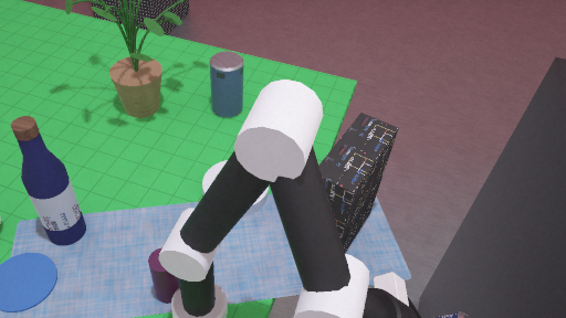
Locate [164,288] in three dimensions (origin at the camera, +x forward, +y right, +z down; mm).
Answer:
(664, -167, 182)

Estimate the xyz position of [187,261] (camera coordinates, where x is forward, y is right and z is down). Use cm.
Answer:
(53.2, -10.7, 11.4)

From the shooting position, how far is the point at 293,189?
0.40 metres

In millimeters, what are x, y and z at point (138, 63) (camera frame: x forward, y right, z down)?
(954, -289, -190)

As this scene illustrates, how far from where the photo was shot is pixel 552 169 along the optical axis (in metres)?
0.80

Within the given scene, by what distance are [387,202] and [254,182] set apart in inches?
60.75

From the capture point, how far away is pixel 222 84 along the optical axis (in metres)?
0.93

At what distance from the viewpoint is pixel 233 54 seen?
0.94m

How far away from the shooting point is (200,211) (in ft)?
1.61

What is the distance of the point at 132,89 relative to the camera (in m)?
0.91

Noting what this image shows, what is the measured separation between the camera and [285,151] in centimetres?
37.5

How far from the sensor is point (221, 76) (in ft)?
3.02

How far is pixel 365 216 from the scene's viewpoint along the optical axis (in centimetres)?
80.5
